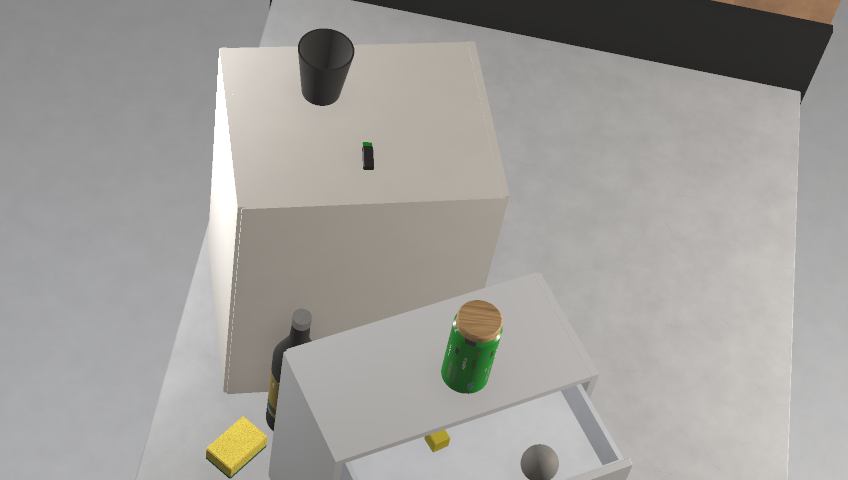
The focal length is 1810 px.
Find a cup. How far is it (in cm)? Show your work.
Pixel: (324, 65)
Endpoints: (326, 29), (326, 105)
Span in the image = 105 - 29 = 76 px
Real span: about 11.5 cm
Distance = focal length * real span / span in the image = 1810 * 11.5 / 76 = 273.9 cm
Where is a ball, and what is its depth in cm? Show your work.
Pixel: (539, 462)
Endpoints: (521, 462), (558, 462)
Span in the image = 558 - 521 = 37 px
Real span: about 5.4 cm
Distance = focal length * real span / span in the image = 1810 * 5.4 / 37 = 264.2 cm
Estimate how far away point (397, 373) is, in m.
2.673
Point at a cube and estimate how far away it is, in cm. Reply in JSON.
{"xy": [437, 440], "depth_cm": 268.4}
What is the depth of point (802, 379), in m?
4.350
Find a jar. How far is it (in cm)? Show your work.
Pixel: (472, 346)
Endpoints: (448, 340), (495, 352)
Span in the image = sqrt((495 - 448)^2 + (352 - 340)^2) = 49 px
Real span: about 7.0 cm
Distance = focal length * real span / span in the image = 1810 * 7.0 / 49 = 258.6 cm
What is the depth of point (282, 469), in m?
2.866
